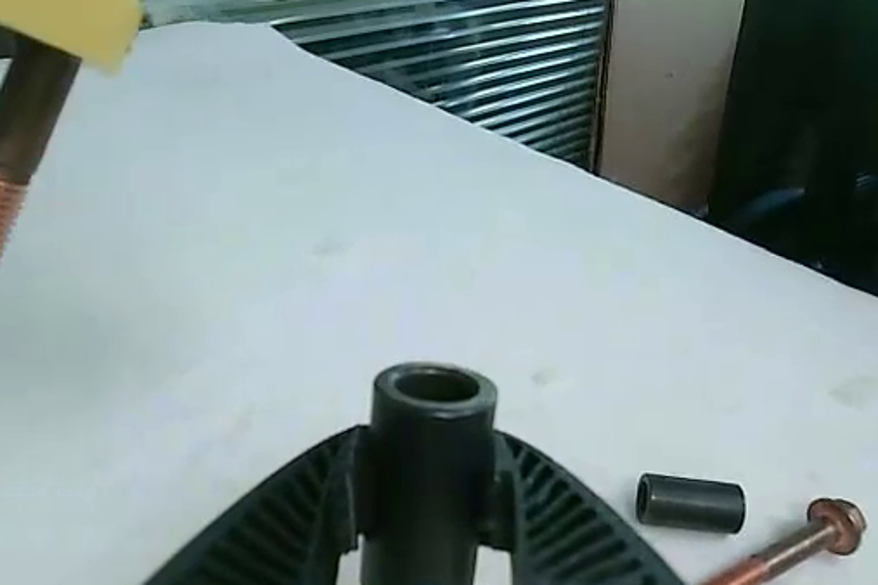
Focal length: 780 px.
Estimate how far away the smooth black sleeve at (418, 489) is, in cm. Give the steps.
Physical size ≈ 1.9 cm
Opposite edges: (362, 485), (488, 494)
Size in pixels = √((488 − 362)² + (494 − 485)²) = 126 px
Distance from the camera = focal length × physical size / size in pixels = 780 × 1.9 / 126 = 11.8 cm
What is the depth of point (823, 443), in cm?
33.2
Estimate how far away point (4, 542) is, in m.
0.253
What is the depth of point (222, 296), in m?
0.383
